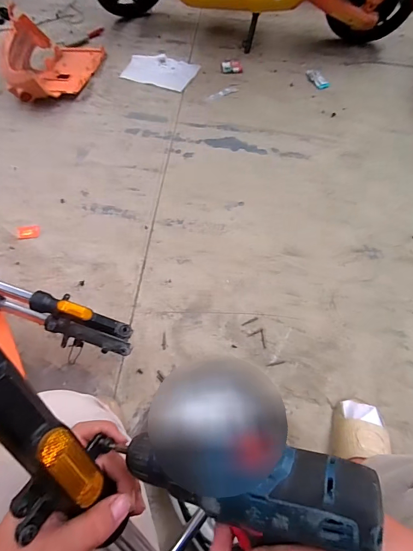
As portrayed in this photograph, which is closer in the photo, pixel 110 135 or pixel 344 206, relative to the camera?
pixel 344 206

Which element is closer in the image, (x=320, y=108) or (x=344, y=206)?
(x=344, y=206)

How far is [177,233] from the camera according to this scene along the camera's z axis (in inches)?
41.74

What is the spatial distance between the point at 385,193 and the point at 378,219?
0.085m

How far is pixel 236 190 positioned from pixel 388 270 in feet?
1.769

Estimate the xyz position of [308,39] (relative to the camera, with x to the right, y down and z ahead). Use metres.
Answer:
(0.457, -1.055, 1.491)

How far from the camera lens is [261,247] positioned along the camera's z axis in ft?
3.351

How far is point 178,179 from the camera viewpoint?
1.163 meters

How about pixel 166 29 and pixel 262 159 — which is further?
pixel 166 29

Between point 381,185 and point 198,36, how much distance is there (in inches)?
45.39

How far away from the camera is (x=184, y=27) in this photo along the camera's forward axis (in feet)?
5.417

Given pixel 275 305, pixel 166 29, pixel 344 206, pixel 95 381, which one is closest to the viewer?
pixel 95 381

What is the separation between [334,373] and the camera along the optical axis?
0.858 m

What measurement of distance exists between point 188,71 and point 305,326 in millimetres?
1195

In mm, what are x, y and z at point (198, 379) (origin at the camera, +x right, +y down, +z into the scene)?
(-19, 251, 806)

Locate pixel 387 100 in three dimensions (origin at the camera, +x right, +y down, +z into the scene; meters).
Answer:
(0.665, -0.641, 1.227)

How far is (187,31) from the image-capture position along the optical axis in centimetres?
162.8

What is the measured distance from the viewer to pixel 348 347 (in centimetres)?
87.7

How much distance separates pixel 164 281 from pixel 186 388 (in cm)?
31.6

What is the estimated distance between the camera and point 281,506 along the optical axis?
199mm

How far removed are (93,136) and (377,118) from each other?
1045mm

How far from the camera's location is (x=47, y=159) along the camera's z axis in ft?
4.036

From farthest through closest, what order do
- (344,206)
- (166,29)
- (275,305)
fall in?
(166,29)
(344,206)
(275,305)
